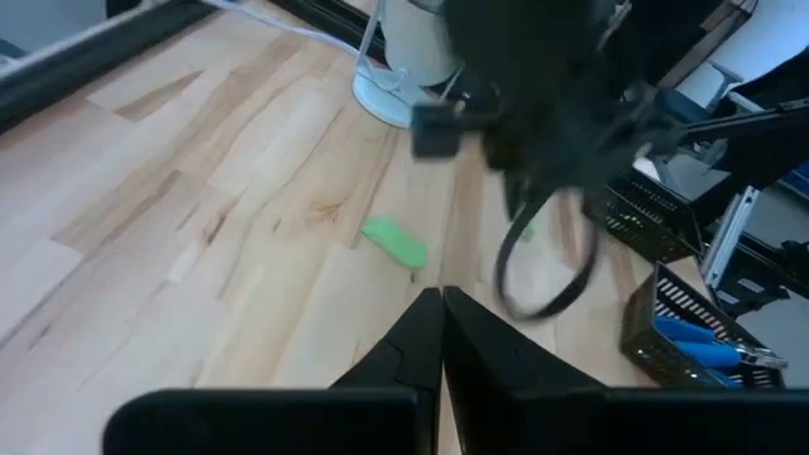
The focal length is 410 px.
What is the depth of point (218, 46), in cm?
42.4
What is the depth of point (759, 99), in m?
2.301
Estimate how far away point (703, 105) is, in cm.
268.2
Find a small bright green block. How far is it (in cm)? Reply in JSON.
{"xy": [383, 231], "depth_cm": 36.1}
